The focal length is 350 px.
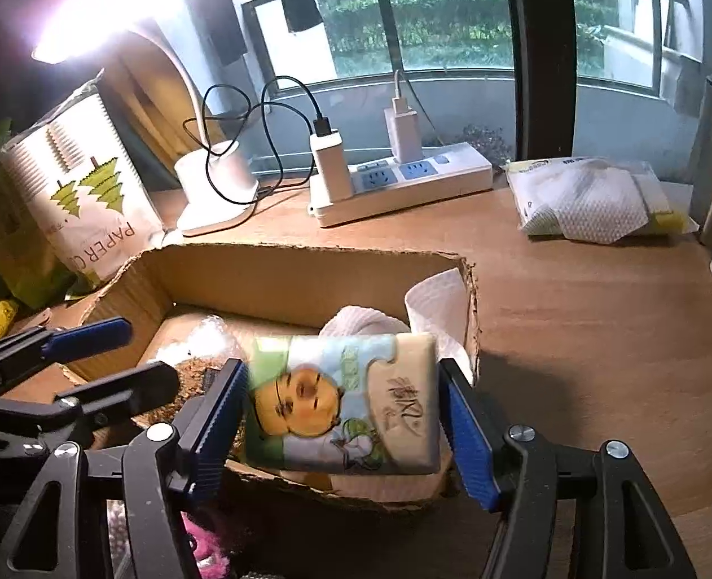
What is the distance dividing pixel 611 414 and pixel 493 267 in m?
0.147

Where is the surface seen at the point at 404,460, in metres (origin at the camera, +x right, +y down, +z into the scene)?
(0.015, 0.050, 0.093)

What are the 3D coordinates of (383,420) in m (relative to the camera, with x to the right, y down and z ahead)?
(0.009, 0.039, 0.098)

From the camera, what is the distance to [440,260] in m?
0.182

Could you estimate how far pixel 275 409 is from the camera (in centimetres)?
10.4

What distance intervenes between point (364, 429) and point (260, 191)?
14.79 inches

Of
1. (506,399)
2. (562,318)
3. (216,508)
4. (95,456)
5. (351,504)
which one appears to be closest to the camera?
(95,456)

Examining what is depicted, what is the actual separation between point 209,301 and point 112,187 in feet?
0.621

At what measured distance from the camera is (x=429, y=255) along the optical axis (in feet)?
0.601

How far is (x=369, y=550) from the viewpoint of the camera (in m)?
0.142

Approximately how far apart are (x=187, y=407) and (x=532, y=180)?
1.076ft

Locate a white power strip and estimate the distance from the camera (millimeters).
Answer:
(402, 185), 324 millimeters

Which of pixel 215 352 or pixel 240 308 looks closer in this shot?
pixel 215 352

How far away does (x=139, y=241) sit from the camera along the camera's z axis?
354mm

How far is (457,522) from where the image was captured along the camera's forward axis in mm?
144

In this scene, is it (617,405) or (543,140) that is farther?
(543,140)

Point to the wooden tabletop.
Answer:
[600,332]

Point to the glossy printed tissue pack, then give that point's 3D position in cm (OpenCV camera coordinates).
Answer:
[346,406], at (-0.3, 3.5, 10.1)

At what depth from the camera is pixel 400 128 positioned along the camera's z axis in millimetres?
328

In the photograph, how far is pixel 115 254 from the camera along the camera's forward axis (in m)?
0.340
